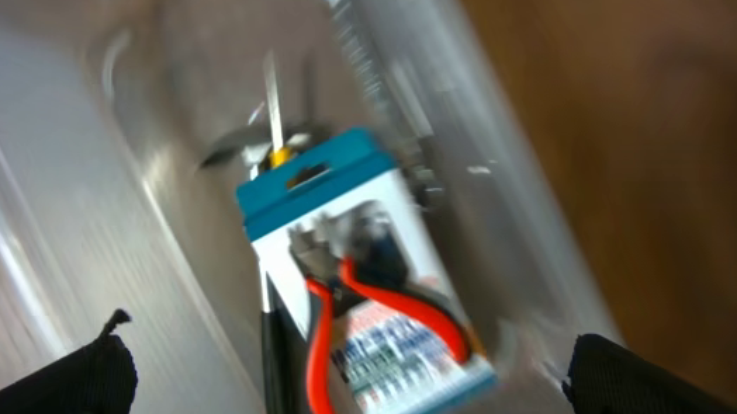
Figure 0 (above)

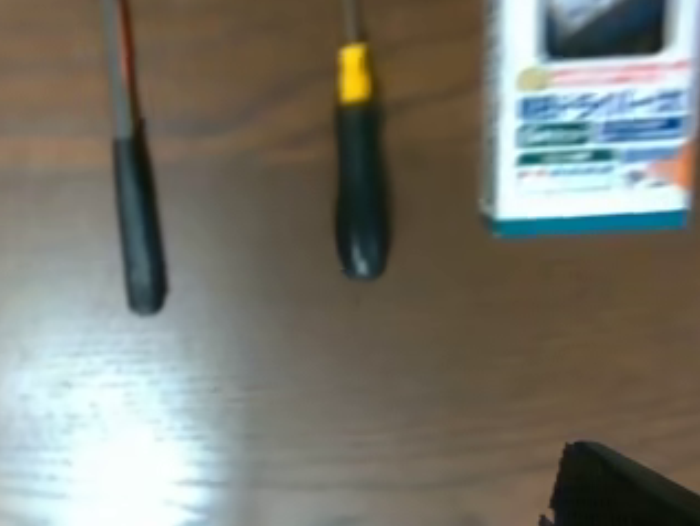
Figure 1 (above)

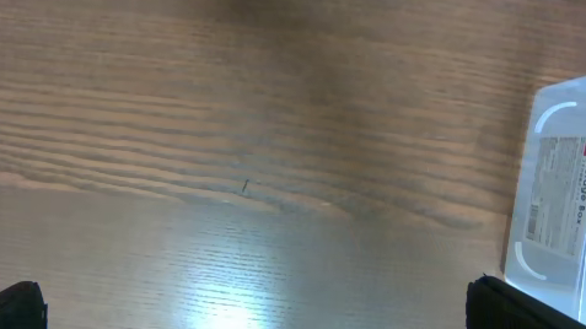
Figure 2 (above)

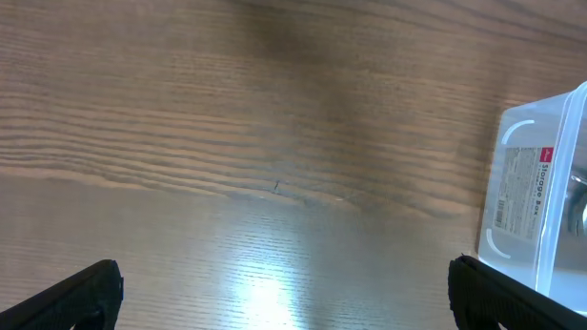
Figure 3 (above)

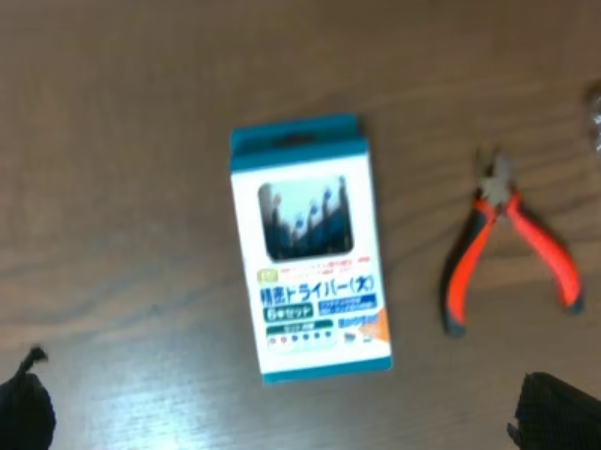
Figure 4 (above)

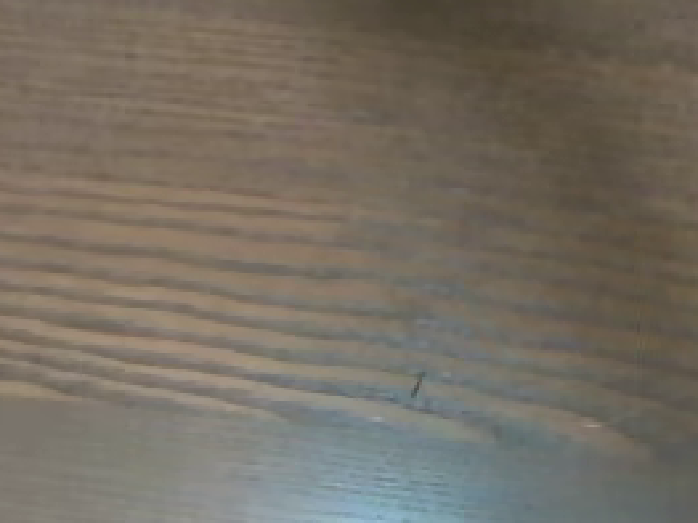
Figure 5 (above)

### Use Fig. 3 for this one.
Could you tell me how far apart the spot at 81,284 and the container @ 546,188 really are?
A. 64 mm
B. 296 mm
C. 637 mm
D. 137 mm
B. 296 mm

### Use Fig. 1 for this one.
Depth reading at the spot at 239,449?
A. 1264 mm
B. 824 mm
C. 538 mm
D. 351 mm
D. 351 mm

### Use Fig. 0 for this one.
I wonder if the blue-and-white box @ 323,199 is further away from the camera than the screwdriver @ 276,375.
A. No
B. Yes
A. No

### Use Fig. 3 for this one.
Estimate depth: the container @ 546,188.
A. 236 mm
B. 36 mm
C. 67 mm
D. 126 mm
A. 236 mm

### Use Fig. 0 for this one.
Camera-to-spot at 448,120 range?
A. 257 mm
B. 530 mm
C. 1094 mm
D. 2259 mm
A. 257 mm

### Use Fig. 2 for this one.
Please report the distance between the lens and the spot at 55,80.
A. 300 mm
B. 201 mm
A. 300 mm

